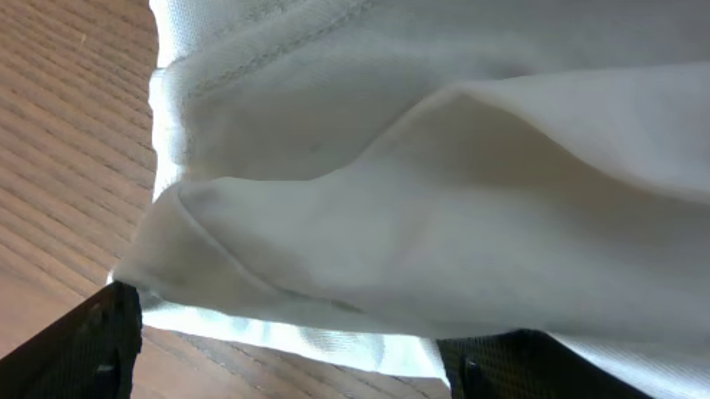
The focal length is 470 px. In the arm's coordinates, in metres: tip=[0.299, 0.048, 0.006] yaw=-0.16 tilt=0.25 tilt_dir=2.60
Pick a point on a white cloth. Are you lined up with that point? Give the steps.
White cloth: at (449, 78)
Spot straight below the gripper: (282, 304)
Error right in the picture ≈ 0.027 m
Error up in the picture ≈ 0.048 m
Picture right, in the arm's axes = (cos(yaw), sin(yaw)) = (cos(-0.16), sin(-0.16)) = (0.987, -0.159)
Picture up, in the arm's axes = (-sin(yaw), cos(yaw)) = (0.159, 0.987)
Move = error right × picture right + error up × picture up = 0.027 × (0.987, -0.159) + 0.048 × (0.159, 0.987) = (0.034, 0.043) m
Target = tip + move = (0.299, 0.048) + (0.034, 0.043) = (0.333, 0.091) m
Distance to move = √(0.034² + 0.043²) = 0.055 m
Lined up (within 0.02 m)? 0.055 ≥ 0.02, so no
